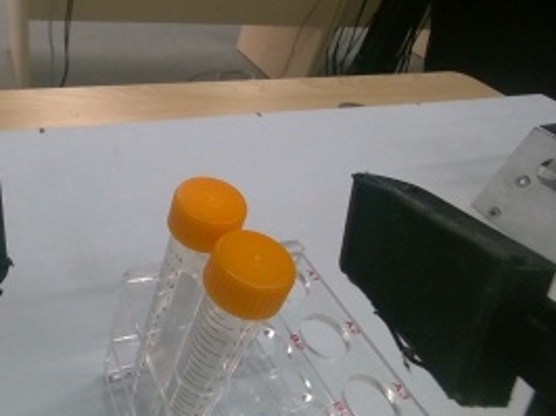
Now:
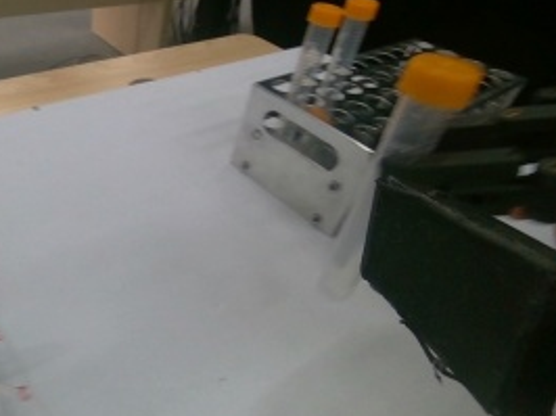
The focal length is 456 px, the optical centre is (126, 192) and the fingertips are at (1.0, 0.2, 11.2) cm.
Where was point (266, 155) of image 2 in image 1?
[530, 205]
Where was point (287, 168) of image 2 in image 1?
out of view
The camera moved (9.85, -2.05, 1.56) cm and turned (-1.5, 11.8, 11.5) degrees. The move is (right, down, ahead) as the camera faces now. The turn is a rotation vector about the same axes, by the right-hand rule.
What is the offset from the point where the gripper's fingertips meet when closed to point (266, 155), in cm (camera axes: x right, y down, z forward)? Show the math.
In image 1: (530, 205)
Lens distortion: small
With the camera's turn undone = (530, 205) rotated by (1.5, -11.8, -11.5) degrees = (382, 131)
Shift in x = 382 - 266 = 116 px
Pixels from centre = 382 - 126 = 256 px
Depth = (focal length * move right - pixels from centre * move ahead) / shift = (456 * 9.85 - 256 * 1.56) / 116 = (4491.6 - 399.36) / 116 = 4092.24 / 116 = 35.3 cm
Right of the camera = (x - centre x) * depth / focal length = (266 - 126) * 35.3 / 456 = 10.8 cm
Down from the camera = (y - centre y) * depth / focal length = (155 - 192) * 35.3 / 456 = -2.9 cm
Offset = (right, down, depth) - fingertips = (10.8, -2.9, 35.3) - (1.0, 0.2, 11.2) = (9.8, -3.1, 24.1) cm
If I closed now, would that point be between the fingertips? no
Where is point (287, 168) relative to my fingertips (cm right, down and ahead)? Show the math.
In image 1: out of view, so can't triangulate
Depth: about 33.0 cm
Right of the camera = (x - centre x) * depth / focal length = (287 - 126) * 33.0 / 456 = 11.7 cm
Down from the camera = (y - centre y) * depth / focal length = (168 - 192) * 33.0 / 456 = -1.7 cm
Offset = (right, down, depth) - fingertips = (11.7, -1.7, 33.0) - (1.0, 0.2, 11.2) = (10.7, -1.9, 21.8) cm
If I closed now, would that point be between the fingertips? no
